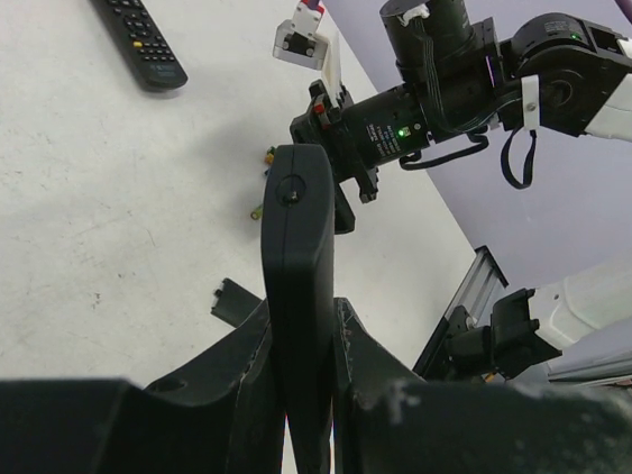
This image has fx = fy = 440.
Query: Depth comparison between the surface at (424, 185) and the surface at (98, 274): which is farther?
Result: the surface at (424, 185)
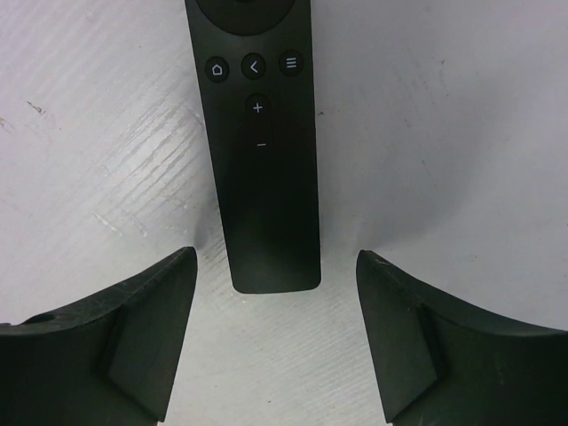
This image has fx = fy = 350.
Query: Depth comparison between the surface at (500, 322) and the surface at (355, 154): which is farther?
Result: the surface at (355, 154)
